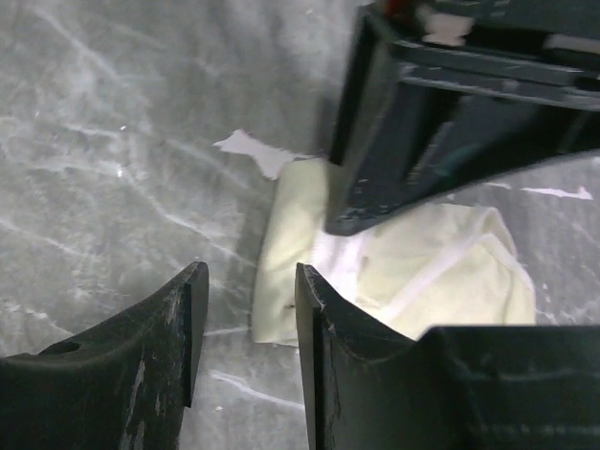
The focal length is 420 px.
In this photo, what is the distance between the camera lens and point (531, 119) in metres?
0.135

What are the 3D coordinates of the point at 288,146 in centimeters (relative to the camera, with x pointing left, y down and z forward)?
(0.6, -3.7, 19.5)

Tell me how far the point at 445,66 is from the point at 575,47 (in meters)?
0.039

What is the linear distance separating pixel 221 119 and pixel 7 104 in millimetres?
79

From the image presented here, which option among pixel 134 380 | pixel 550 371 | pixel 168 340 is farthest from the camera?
pixel 168 340

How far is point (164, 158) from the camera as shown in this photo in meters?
0.163

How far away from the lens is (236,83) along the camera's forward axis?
181 mm

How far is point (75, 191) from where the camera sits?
0.473 feet

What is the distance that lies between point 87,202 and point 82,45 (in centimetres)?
5.8

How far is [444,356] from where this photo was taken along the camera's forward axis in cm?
3.7

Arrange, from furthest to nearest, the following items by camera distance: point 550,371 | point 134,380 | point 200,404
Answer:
point 200,404 > point 134,380 > point 550,371

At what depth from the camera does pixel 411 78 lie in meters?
0.114

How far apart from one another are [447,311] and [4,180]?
0.704 ft

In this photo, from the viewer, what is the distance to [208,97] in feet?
0.569

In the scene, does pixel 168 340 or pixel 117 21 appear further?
pixel 117 21

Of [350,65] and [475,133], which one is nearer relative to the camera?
[475,133]

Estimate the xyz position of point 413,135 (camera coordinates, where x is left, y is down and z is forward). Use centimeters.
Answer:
(-3.7, -2.9, 13.9)

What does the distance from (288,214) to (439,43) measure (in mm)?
94

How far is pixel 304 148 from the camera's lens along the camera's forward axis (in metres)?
0.200

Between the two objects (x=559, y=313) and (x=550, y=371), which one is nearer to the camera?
(x=550, y=371)

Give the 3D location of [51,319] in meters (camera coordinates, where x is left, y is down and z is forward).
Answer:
(0.088, 0.033, 0.139)

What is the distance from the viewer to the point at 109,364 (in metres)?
0.062

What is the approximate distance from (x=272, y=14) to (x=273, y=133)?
0.183 feet
